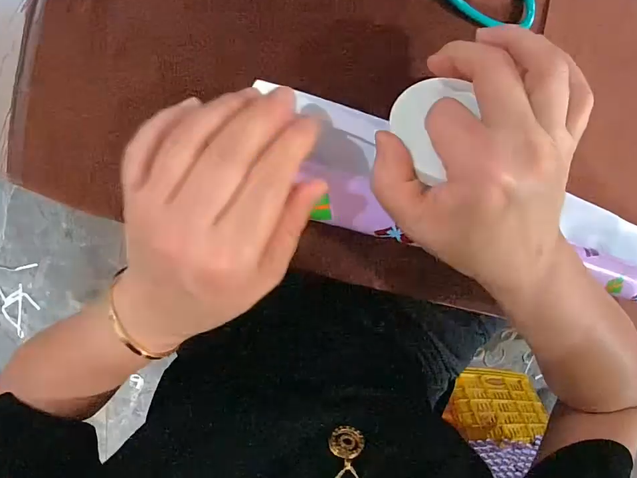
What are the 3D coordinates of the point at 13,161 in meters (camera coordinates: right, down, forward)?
(-0.196, -0.048, 0.207)

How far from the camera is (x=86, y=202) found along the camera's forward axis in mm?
224

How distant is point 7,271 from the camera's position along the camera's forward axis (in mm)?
1079

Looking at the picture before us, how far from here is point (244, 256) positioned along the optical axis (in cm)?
16.7

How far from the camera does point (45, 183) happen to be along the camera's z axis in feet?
0.710

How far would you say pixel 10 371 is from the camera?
232mm

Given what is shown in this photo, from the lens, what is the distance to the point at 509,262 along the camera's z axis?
18.3cm

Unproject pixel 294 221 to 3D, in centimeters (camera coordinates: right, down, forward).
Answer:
(-1.1, -0.8, 18.1)

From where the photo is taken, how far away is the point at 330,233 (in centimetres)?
28.9

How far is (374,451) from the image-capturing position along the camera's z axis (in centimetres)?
49.5

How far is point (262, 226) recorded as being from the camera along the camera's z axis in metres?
0.167
